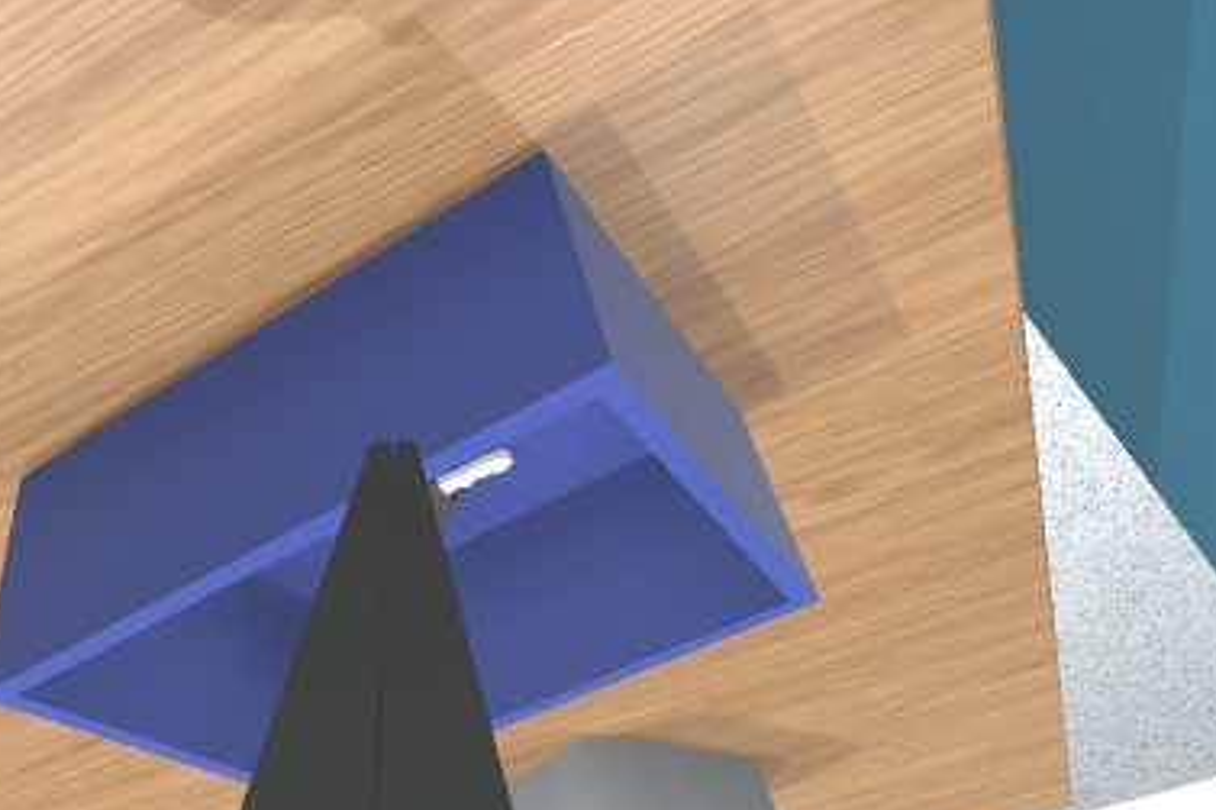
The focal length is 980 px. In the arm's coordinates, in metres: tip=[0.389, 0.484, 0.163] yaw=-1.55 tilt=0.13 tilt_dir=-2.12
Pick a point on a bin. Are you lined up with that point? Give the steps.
Bin: at (288, 450)
Spot straight below the gripper: (357, 113)
Offset right in the picture: about -0.022 m
Offset up in the picture: about -0.050 m
Picture right, in the arm's axes = (cos(yaw), sin(yaw)) = (cos(-1.55), sin(-1.55)) = (0.021, -1.000)
Picture up, in the arm's axes = (-sin(yaw), cos(yaw)) = (1.000, 0.021)
Move = offset right * picture right + offset up * picture up = -0.022 * (0.021, -1.000) + (-0.050) * (1.000, 0.021) = (-0.050, 0.021) m
New position = tip + move = (0.389, 0.484) + (-0.050, 0.021) = (0.339, 0.505) m
Distance to move = sqrt((-0.050)^2 + 0.021^2) = 0.054 m
Lined up (within 0.02 m)? 0.054 >= 0.02, so no
